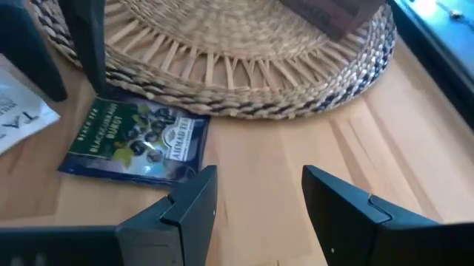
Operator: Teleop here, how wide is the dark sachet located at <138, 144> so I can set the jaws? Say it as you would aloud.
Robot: Seven centimetres.
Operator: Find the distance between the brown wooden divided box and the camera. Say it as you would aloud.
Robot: Twenty-two centimetres.
